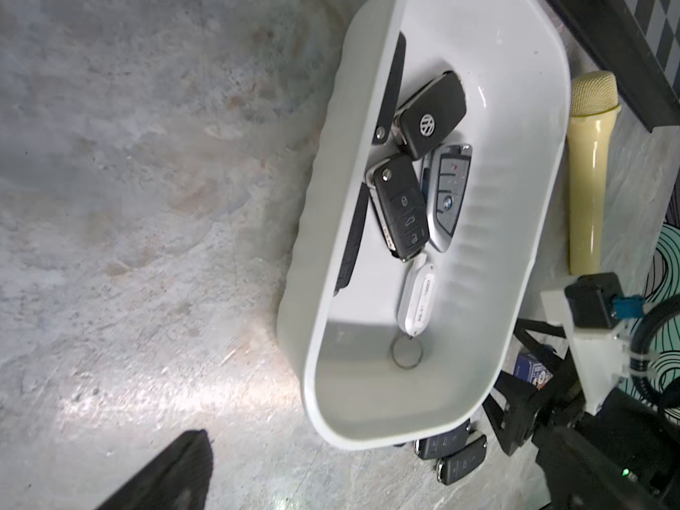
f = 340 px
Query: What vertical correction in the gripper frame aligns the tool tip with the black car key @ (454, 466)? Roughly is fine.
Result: It's 24 cm down in the gripper's frame.
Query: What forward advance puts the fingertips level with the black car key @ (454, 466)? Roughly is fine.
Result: Looks like 14 cm.
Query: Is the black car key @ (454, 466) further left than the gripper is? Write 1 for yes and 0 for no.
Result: 0
